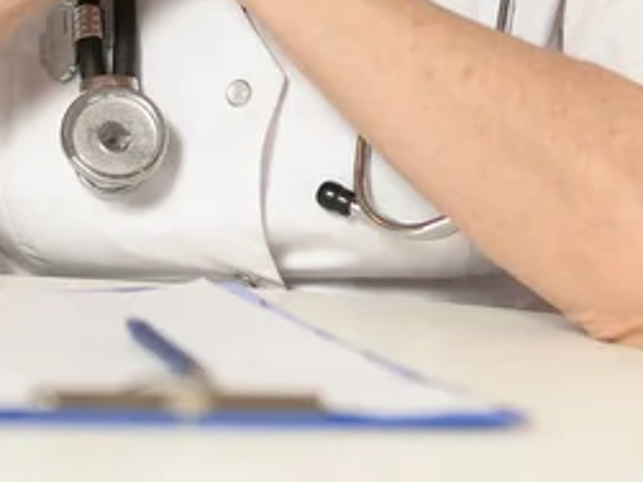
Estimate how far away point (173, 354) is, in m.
1.20
